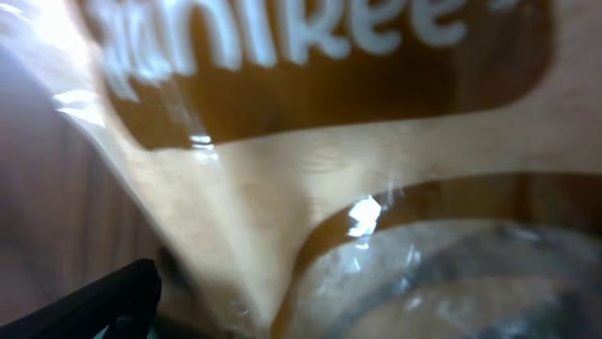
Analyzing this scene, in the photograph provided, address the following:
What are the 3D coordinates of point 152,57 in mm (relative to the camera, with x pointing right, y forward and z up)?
(-37, 76, 28)

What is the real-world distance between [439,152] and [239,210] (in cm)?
5.8

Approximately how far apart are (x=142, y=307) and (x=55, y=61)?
0.227 ft

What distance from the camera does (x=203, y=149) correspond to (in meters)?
0.084

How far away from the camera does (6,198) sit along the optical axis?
9.2 cm

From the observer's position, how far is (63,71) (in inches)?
3.05

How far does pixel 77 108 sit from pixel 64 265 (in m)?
0.056

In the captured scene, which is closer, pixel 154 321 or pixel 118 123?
pixel 118 123

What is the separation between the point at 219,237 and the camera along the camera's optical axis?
9.1cm

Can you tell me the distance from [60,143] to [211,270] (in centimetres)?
5.7

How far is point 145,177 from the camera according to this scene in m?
0.087

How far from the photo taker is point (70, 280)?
0.341 feet

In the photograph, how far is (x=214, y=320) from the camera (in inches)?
4.28

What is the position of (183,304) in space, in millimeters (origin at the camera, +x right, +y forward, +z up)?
(-42, 106, -47)

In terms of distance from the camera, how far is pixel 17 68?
0.077 m

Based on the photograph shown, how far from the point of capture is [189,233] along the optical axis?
92 millimetres

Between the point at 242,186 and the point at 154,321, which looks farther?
the point at 154,321

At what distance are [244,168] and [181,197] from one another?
21 mm

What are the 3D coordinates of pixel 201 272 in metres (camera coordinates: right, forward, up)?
(-0.033, 0.098, -0.033)

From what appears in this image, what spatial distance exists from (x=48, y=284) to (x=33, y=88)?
68 mm

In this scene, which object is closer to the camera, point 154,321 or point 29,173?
point 29,173
